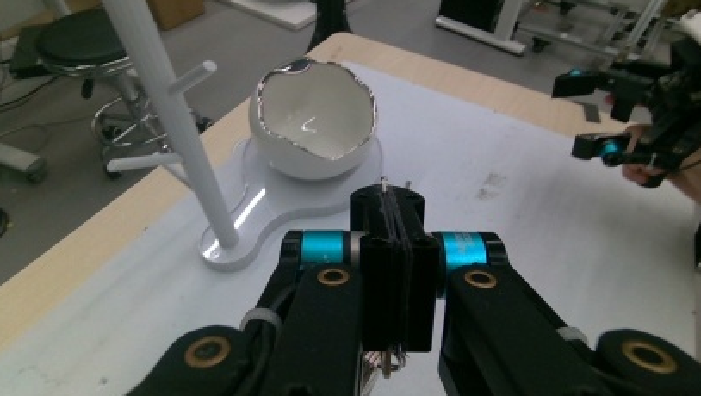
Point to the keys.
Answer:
(383, 362)

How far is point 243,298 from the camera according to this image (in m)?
0.344

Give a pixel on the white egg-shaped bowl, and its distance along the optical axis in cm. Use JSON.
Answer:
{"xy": [317, 121], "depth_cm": 44.0}

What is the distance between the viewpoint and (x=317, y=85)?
41.7 centimetres

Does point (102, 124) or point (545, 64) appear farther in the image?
point (545, 64)

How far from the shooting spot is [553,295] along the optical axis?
352 millimetres

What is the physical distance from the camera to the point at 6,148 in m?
1.276

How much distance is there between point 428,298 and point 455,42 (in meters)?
2.090

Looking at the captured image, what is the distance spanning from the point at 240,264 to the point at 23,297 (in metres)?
0.212

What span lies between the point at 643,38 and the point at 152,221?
7.295ft

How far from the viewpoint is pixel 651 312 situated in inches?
13.58

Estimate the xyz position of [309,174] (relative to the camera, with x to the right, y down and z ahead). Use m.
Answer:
(-0.042, -0.024, 0.383)

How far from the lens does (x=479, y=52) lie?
1867 millimetres

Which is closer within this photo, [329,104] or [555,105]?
[329,104]

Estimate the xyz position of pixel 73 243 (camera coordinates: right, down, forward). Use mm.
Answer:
(-299, 49, 397)

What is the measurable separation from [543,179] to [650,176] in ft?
0.337

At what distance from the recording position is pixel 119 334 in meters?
0.319

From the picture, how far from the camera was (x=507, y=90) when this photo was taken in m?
0.595

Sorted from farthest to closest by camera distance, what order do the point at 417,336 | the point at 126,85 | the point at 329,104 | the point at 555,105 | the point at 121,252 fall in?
the point at 126,85
the point at 555,105
the point at 329,104
the point at 121,252
the point at 417,336
